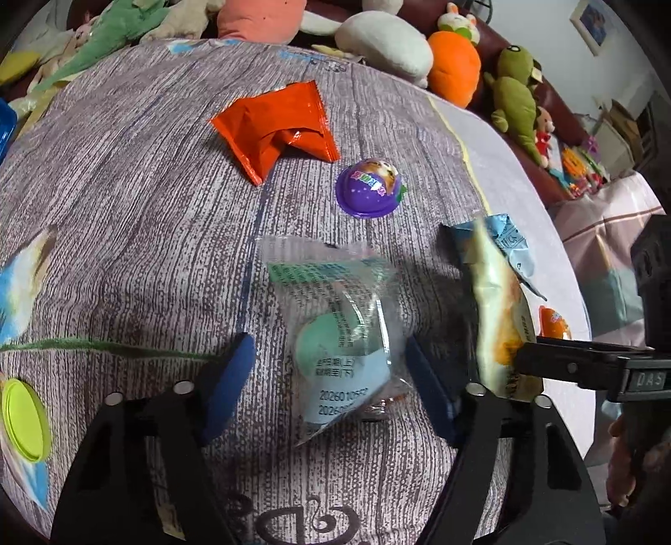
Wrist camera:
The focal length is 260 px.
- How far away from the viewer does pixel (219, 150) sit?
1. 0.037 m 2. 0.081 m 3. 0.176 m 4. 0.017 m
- 3
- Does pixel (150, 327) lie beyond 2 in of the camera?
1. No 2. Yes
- 2
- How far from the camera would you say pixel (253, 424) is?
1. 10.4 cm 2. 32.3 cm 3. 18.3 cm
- 1
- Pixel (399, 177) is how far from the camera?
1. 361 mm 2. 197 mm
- 2
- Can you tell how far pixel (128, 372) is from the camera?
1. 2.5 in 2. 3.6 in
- 2
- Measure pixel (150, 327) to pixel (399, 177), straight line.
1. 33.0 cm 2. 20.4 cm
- 2
